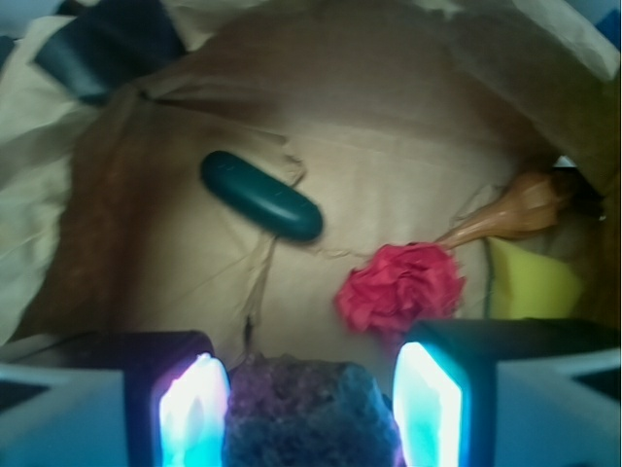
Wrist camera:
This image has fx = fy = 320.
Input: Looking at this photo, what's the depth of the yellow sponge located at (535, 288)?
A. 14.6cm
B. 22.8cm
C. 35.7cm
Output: A
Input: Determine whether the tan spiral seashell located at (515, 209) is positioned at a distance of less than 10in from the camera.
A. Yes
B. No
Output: A
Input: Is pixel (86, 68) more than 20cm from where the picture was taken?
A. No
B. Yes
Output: A
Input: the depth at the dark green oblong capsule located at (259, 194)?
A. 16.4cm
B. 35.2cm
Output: A
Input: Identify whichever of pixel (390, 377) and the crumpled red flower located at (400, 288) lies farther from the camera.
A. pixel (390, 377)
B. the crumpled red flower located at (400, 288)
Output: A
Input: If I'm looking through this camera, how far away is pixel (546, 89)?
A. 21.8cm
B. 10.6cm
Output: B
